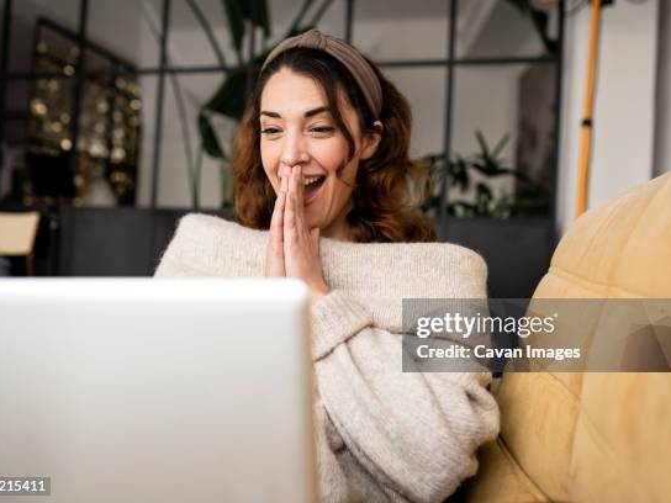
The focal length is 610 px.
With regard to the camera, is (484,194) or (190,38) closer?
(484,194)

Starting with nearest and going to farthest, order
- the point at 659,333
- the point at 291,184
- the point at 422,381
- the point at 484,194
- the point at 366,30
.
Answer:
1. the point at 659,333
2. the point at 422,381
3. the point at 291,184
4. the point at 484,194
5. the point at 366,30

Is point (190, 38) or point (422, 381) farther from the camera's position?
point (190, 38)

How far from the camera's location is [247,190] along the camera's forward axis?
1288 millimetres

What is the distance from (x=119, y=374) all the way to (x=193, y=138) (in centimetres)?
664

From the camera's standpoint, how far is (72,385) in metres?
0.40

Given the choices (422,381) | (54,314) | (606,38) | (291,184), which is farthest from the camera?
(606,38)

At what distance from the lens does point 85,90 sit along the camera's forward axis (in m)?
6.53

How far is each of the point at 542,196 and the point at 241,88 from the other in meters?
2.22

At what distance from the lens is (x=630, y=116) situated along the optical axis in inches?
120

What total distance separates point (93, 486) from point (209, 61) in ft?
22.2

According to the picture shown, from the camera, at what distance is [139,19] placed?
6.53 m

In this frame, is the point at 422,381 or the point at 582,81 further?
the point at 582,81

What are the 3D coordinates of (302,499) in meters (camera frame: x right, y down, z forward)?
(-0.02, 0.17, 0.40)

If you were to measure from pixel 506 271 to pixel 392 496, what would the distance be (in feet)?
9.76

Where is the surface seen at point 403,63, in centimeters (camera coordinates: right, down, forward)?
(45, -125, 401)

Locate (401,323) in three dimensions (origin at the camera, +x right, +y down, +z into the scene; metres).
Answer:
(0.10, 0.11, 0.94)

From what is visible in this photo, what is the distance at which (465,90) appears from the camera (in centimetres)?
646

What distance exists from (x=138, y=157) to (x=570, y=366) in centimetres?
646

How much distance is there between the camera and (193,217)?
1112 mm

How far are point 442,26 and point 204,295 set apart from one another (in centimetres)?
646

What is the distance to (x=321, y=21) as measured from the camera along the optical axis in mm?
5832

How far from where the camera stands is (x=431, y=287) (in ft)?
3.18
